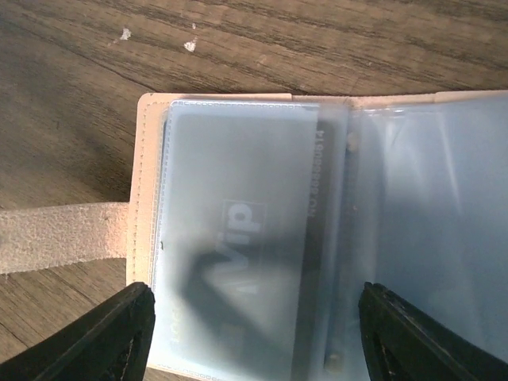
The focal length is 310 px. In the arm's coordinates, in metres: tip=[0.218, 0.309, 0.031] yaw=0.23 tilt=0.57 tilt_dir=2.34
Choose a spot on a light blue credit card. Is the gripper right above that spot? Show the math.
Light blue credit card: pixel (238, 221)
Going straight down, the gripper lands at: (263, 296)
Gap right in the picture ~ -0.009 m
Gap up in the picture ~ 0.025 m
Picture right, in the arm's axes = (cos(yaw), sin(yaw)) = (cos(0.23), sin(0.23)) = (0.974, 0.228)
Picture up, in the arm's axes = (-sin(yaw), cos(yaw)) = (-0.228, 0.974)
Move = gap right * picture right + gap up * picture up = -0.009 * (0.974, 0.228) + 0.025 * (-0.228, 0.974) = (-0.014, 0.022) m
New position = tip + move = (0.218, 0.309) + (-0.014, 0.022) = (0.204, 0.331) m
Distance to move = sqrt((-0.014)**2 + 0.022**2) = 0.026 m
Lined up (within 0.02 m)? 0.026 >= 0.02, so no
